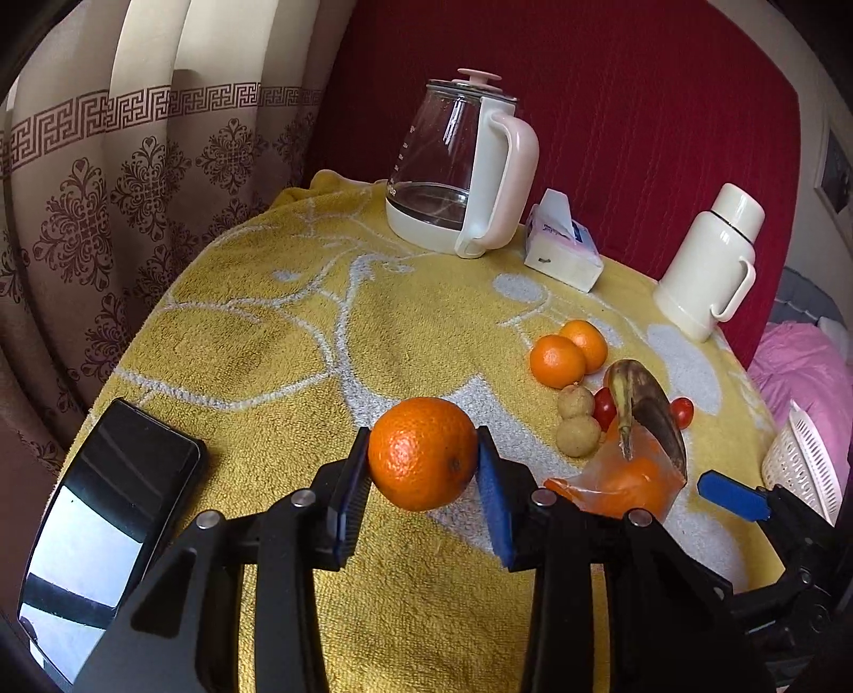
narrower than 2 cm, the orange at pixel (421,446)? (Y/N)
N
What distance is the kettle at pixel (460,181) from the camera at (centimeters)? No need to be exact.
30
